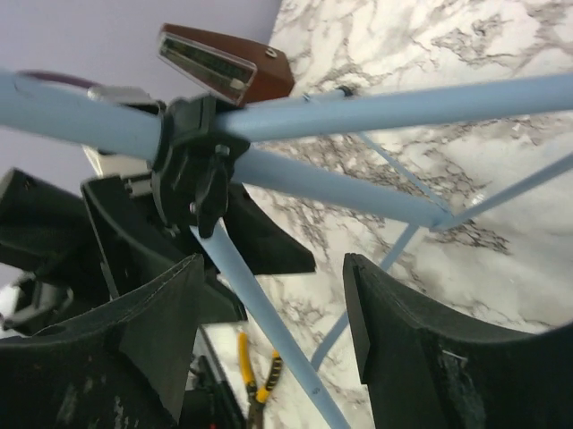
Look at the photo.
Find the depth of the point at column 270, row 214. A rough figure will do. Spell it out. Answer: fifty-five centimetres
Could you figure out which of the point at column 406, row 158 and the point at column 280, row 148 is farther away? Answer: the point at column 280, row 148
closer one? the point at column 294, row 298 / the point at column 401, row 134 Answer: the point at column 401, row 134
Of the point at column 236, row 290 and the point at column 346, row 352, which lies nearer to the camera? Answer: the point at column 236, row 290
